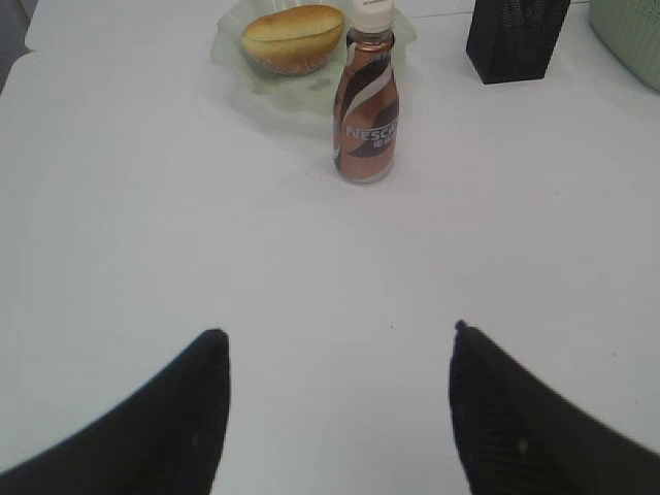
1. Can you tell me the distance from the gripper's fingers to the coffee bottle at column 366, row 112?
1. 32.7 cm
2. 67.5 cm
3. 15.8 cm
1
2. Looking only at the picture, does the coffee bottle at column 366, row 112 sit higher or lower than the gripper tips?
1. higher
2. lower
1
